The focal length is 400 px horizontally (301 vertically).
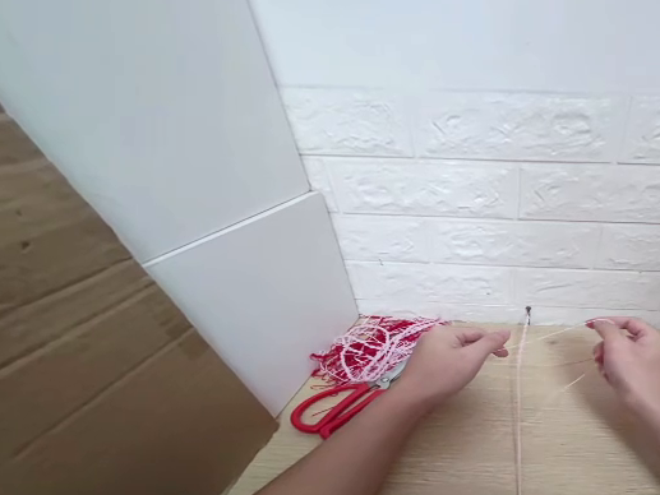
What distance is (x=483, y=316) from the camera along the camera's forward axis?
0.521m

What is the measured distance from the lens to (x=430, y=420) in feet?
1.182

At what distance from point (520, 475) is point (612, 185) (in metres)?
0.386

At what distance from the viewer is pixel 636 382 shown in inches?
9.14

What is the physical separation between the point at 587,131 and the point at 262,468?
498mm

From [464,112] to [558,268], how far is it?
0.762 ft

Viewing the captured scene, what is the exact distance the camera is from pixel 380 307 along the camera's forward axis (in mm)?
585

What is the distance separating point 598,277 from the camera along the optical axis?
425 mm

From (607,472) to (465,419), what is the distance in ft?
0.484

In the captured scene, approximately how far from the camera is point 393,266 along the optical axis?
1.772 feet

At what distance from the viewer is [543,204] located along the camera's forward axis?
41.7 centimetres

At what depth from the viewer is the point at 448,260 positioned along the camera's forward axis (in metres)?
0.499

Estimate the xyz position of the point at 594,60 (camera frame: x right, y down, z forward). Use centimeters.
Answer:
(21.6, -21.4, 34.6)

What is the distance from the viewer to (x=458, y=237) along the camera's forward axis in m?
0.480

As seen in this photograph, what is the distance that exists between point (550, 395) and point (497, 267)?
0.711 feet

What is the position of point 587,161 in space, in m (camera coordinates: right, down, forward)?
(0.241, -0.123, 0.378)

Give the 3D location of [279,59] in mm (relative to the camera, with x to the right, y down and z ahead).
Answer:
(-28, -206, 463)
